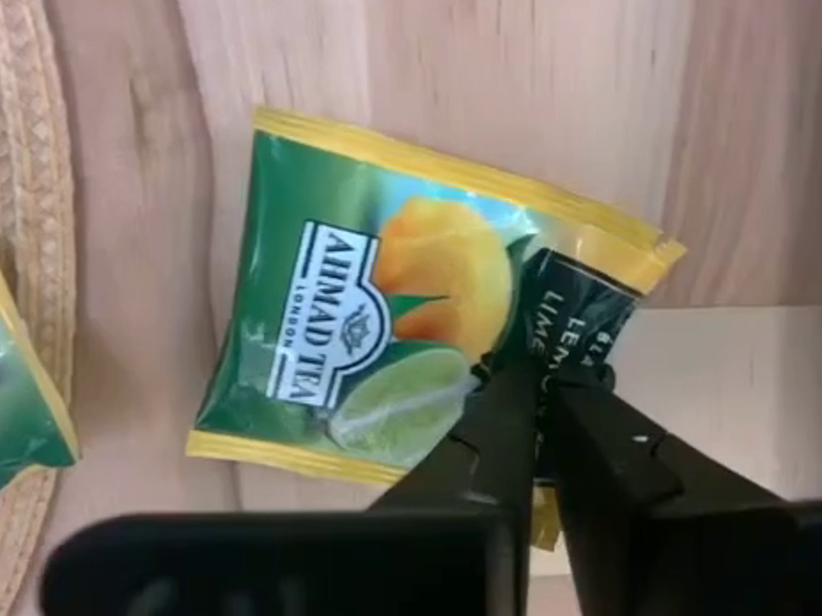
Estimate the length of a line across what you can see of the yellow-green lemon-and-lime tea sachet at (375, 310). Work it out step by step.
Actual span ≈ 6.6 cm
Endpoints: (237, 282), (605, 358)
Apparent span = √((605 − 237)² + (358 − 282)²) = 376 px
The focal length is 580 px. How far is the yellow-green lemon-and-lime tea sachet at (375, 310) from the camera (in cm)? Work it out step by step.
Depth = focal length × actual span / apparent span = 580 × 6.6 / 376 = 10.2 cm
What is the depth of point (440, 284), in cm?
10.0
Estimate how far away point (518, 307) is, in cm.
10.2
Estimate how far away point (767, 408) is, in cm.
10.9
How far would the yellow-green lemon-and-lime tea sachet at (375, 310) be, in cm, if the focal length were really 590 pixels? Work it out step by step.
Depth = focal length × actual span / apparent span = 590 × 6.6 / 376 = 10.4 cm
